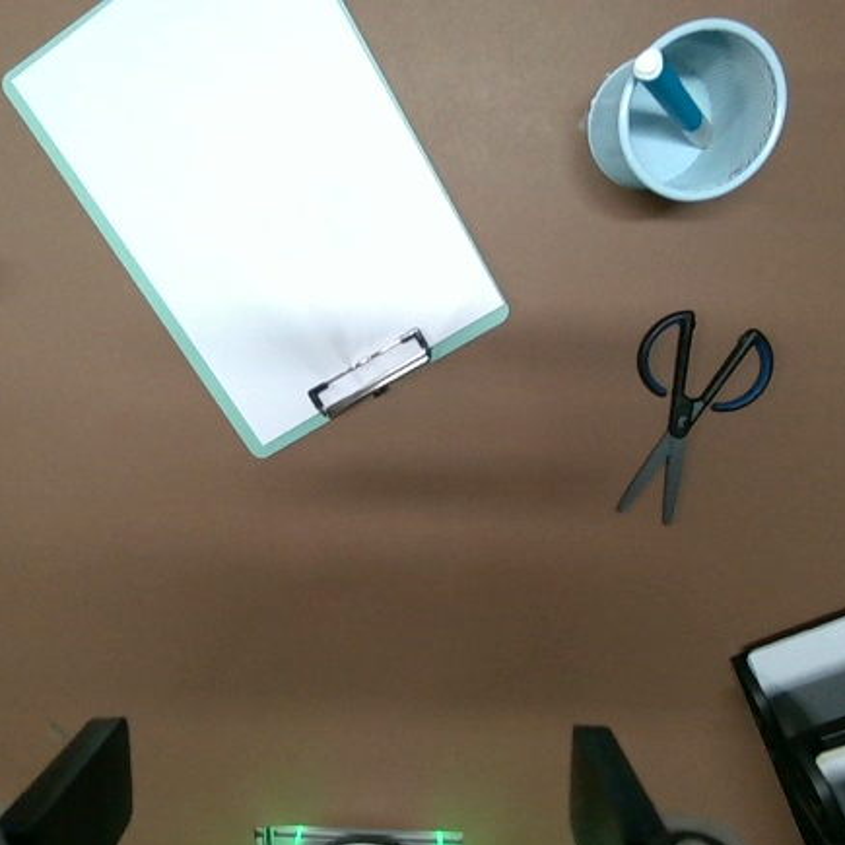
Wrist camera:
Q: lateral delta fingertips to the blue marker
A: 14.1 centimeters to the right
Q: How much farther forward along the tool axis is the blue marker than the fingertips?
A: 24.8 centimeters
